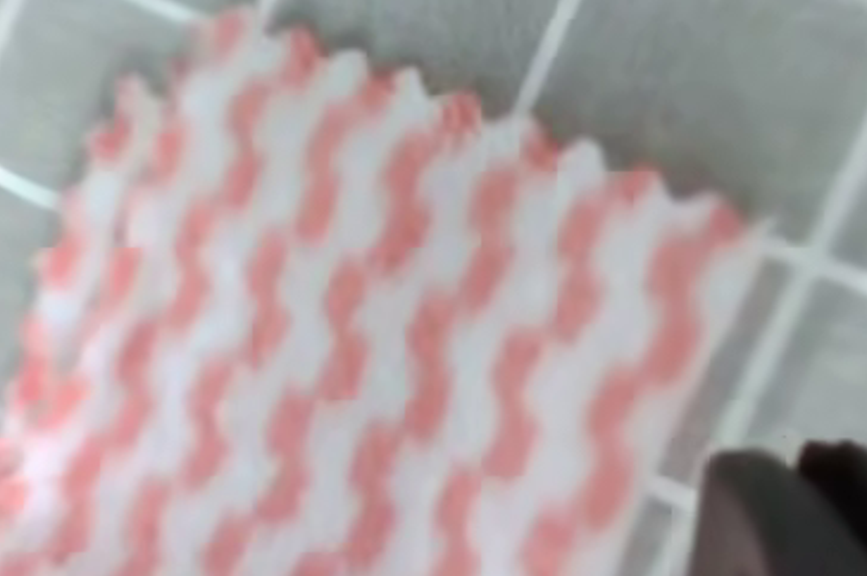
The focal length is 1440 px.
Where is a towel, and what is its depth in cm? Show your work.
Position in the image: (348, 427)
Endpoints: (29, 308), (617, 557)
Apparent span = sqrt((617 - 29)**2 + (557 - 308)**2) = 639 px
Physical span ~ 10.9 cm
Distance from the camera = focal length * physical span / apparent span = 1440 * 10.9 / 639 = 24.6 cm
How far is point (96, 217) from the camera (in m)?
0.26
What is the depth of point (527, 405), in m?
0.22
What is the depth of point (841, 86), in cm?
20.9
